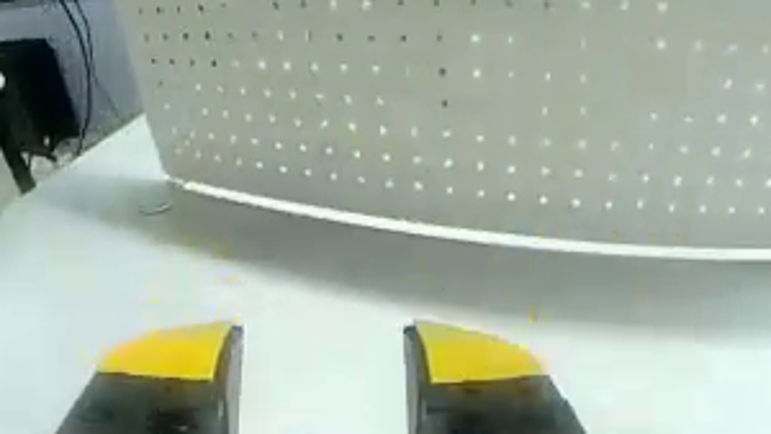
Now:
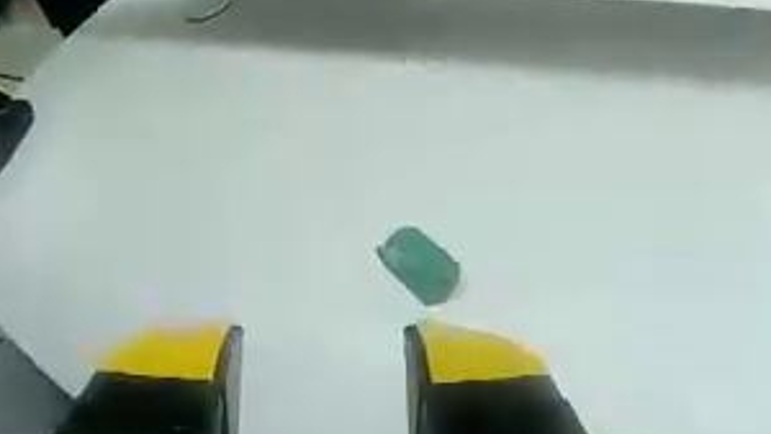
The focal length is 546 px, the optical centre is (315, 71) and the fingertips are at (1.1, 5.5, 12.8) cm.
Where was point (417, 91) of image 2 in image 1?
[336, 316]
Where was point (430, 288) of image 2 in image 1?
out of view
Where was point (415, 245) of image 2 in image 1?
out of view
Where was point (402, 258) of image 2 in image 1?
out of view
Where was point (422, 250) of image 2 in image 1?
out of view
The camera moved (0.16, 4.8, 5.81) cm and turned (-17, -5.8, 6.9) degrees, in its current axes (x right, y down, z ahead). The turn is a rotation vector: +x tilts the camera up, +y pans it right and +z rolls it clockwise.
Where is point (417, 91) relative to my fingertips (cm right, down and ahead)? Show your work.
Same point in image 1: (336, 316)
Lens distortion: too large to triangulate
Depth by eye ≈ 34.8 cm
Right of the camera = (x - centre x) · depth / focal length = (417 - 315) · 34.8 / 546 = 6.5 cm
Down from the camera = (y - centre y) · depth / focal length = (91 - 71) · 34.8 / 546 = 1.3 cm
Offset = (right, down, depth) - fingertips = (6.5, 1.3, 34.8) - (1.1, 5.5, 12.8) = (5.4, -4.2, 22.0) cm
Is that point where the fingertips would close? no
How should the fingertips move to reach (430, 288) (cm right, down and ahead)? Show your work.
Same point in image 1: out of view, so can't triangulate
Depth by eye ≈ 23.1 cm
Right of the camera ≈ 5.2 cm
Down from the camera ≈ 9.9 cm
Offset = (right, down, depth) - fingertips = (5.2, 9.9, 23.1) - (1.1, 5.5, 12.8) = (4.1, 4.4, 10.3) cm
Is that point where the fingertips would close? no
